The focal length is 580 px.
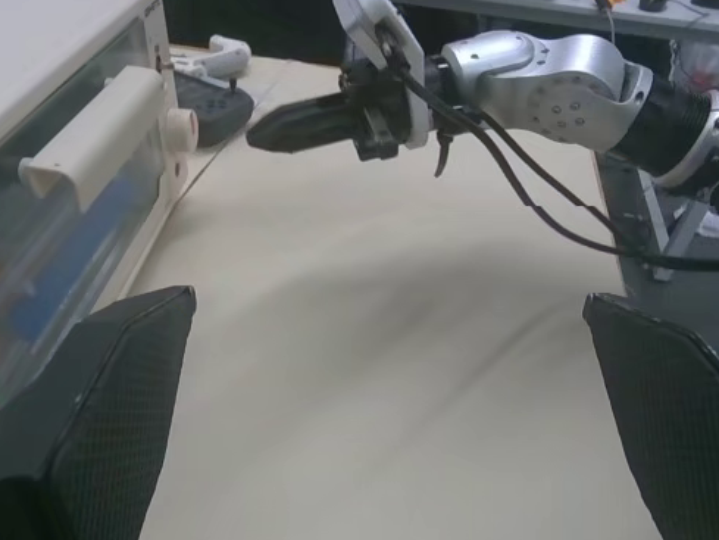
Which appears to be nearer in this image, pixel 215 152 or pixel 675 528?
pixel 675 528

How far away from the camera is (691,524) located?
7.2cm

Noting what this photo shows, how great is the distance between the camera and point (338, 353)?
1.274ft

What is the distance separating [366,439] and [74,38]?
0.28 meters

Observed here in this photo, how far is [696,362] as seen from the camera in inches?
2.86

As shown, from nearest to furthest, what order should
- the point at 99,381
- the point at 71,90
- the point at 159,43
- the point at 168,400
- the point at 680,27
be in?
1. the point at 99,381
2. the point at 168,400
3. the point at 71,90
4. the point at 159,43
5. the point at 680,27

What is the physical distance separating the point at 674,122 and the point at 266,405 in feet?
1.03

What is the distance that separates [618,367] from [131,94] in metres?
0.32

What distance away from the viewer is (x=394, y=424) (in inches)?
13.80

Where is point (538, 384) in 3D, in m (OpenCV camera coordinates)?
(0.117, 0.075, 0.381)

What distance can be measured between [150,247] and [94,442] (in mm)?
419

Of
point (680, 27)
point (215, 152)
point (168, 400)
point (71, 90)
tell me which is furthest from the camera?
point (680, 27)

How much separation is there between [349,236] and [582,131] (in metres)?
0.20

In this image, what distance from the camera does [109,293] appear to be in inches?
14.60

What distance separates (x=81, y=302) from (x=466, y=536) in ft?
0.83

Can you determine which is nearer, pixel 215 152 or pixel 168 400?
pixel 168 400

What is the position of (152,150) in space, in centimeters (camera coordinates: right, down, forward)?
(-15.2, -8.7, 42.1)

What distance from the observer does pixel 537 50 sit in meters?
0.38

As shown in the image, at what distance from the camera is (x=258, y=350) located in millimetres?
385

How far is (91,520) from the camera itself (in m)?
0.06

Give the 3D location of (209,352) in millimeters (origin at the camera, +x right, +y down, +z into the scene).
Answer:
(-99, 54, 382)

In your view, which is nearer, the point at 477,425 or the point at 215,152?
the point at 477,425

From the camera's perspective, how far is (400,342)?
401mm
